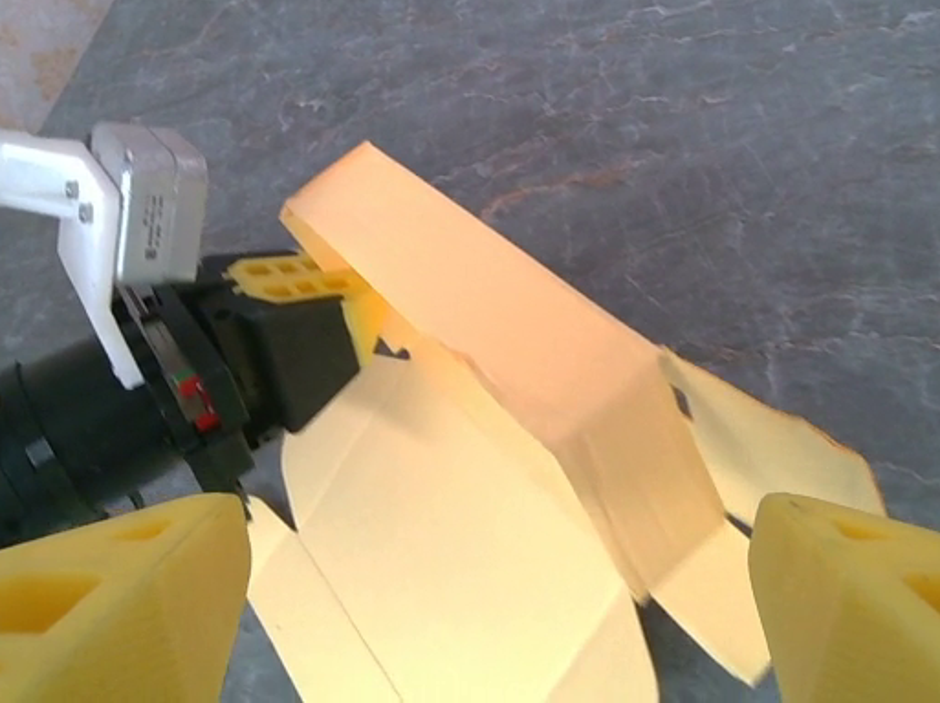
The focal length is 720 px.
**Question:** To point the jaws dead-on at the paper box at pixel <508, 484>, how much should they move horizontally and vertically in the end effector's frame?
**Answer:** Move the gripper 0.005 meters right and 0.147 meters down.

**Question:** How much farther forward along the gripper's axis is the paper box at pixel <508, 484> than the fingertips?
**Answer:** About 0.163 meters along the axis.

